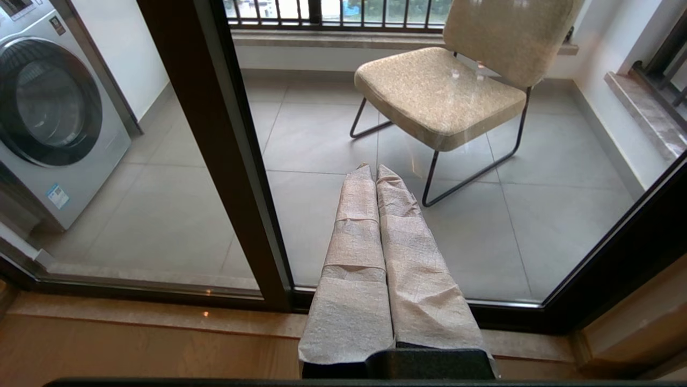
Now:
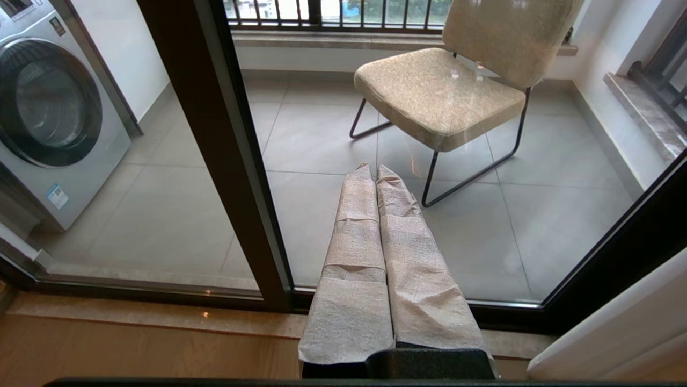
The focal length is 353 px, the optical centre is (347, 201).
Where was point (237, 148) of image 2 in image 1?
[237, 148]
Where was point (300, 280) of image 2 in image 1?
[301, 279]
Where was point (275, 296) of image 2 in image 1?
[275, 296]
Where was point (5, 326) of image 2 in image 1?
[6, 326]
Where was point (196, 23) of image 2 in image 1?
[196, 23]
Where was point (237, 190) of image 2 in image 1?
[237, 189]
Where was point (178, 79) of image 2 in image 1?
[178, 79]
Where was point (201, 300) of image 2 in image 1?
[201, 300]
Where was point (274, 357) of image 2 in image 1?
[274, 357]
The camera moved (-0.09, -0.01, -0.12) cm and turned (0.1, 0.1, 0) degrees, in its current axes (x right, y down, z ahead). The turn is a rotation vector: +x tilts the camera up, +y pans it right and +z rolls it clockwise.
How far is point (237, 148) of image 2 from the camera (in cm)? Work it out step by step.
Same point in image 1: (237, 148)
Lens distortion: small
Corrected for the turn = (237, 148) rotated by (-0.1, -0.1, 0) degrees = (236, 149)
Disparity in x = 236 − 237 = -1 px, too small to triangulate
Depth by eye ≈ 67.6 cm
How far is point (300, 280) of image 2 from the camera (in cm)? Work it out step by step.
Same point in image 1: (301, 279)
Lens distortion: small
Corrected for the turn = (301, 279) rotated by (-0.1, -0.1, 0) degrees = (300, 280)
Disparity in x = 300 − 300 = 0 px, too small to triangulate
Depth by eye ≈ 126.9 cm
